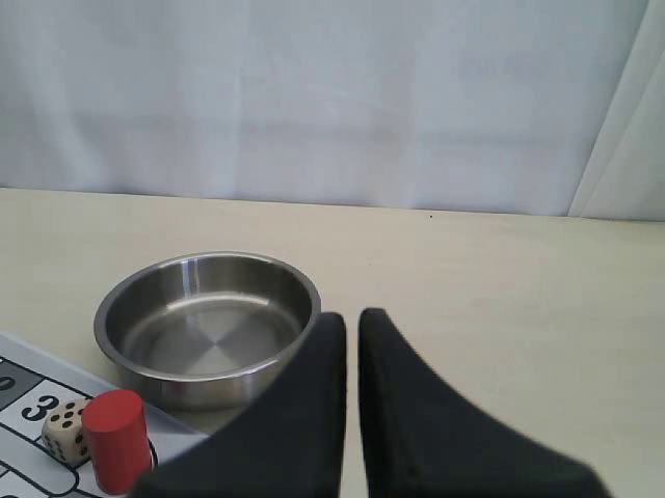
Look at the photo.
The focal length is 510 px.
**Question:** How far from the surface at (328, 234) is the surface at (629, 446) (cm)? A rough figure will do.
**Answer:** 38

**Question:** The surface at (274, 147) vs the surface at (576, 415), which is nearer the lens?
**Answer:** surface at (576, 415)

**Question:** In this picture, how far from the camera is the surface at (398, 182) (cm)? A rough figure will do.
**Answer:** 70

**Question:** Taking 20cm as the threshold, is the surface at (629, 446) beyond it from the camera?
**Answer:** yes

**Question:** dist the surface at (188, 206) to the surface at (621, 245) (cm)? A rough figure will do.
**Answer:** 58

**Question:** Distance between the surface at (576, 415) and the surface at (274, 147) please
(in cm) A rough figure will do.
**Answer:** 46

**Question:** Depth of the surface at (328, 234) from the viewer (cm)? A rough figure will do.
**Answer:** 65

